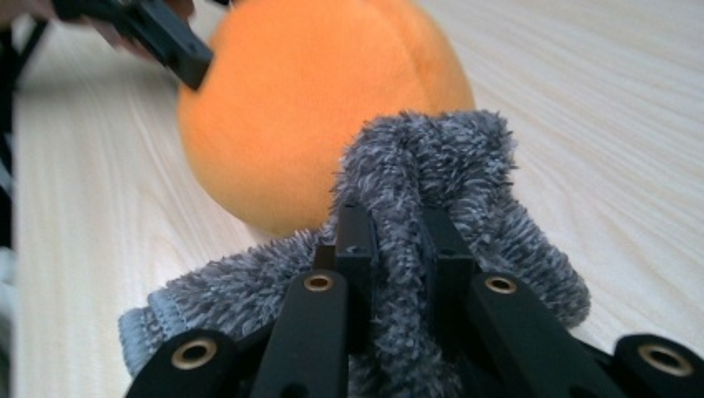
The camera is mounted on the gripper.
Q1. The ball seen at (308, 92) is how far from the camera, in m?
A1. around 0.136 m

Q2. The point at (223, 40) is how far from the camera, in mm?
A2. around 153 mm

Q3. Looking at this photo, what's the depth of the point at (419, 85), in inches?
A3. around 4.7 in

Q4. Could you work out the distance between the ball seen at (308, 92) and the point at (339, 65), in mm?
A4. around 15 mm

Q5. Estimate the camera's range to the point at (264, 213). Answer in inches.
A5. around 5.7 in

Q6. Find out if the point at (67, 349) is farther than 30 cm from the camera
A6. no

